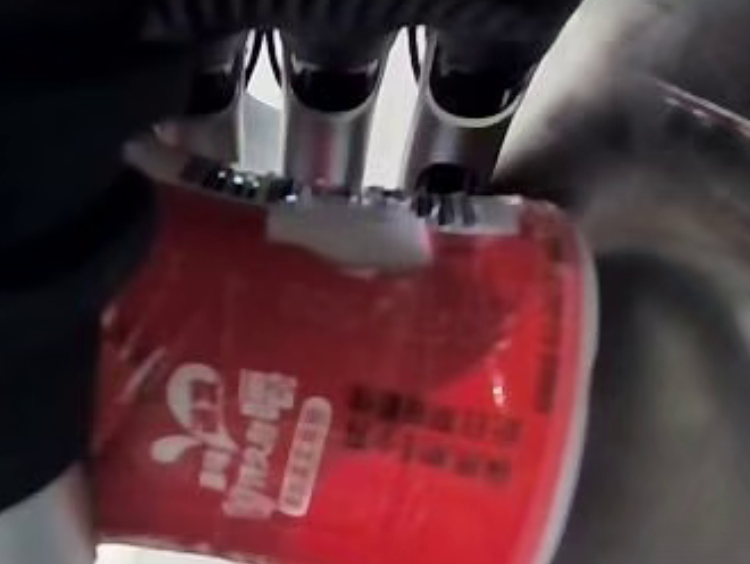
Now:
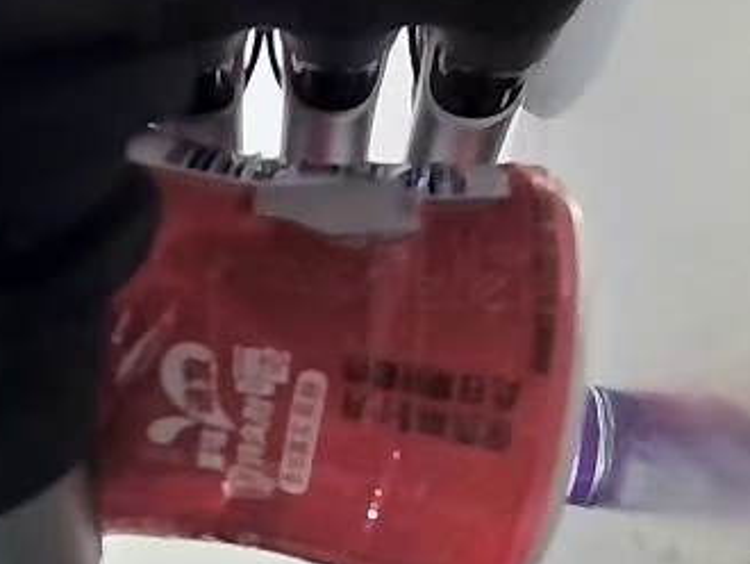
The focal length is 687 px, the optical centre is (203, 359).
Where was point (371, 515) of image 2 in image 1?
moved
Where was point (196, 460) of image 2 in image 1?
moved
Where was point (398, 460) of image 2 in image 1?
moved
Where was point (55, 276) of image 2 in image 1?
on the gripper
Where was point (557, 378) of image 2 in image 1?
moved
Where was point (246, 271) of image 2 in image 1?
moved
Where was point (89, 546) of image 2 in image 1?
on the gripper
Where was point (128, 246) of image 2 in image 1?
on the gripper
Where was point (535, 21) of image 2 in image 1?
on the gripper
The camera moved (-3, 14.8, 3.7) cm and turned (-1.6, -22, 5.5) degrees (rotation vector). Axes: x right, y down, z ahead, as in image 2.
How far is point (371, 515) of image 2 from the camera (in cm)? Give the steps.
Same point in image 1: it moved, so can't triangulate
Depth ≈ 9.0 cm
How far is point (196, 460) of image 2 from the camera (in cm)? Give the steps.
Same point in image 1: it moved, so can't triangulate
Depth ≈ 9.1 cm
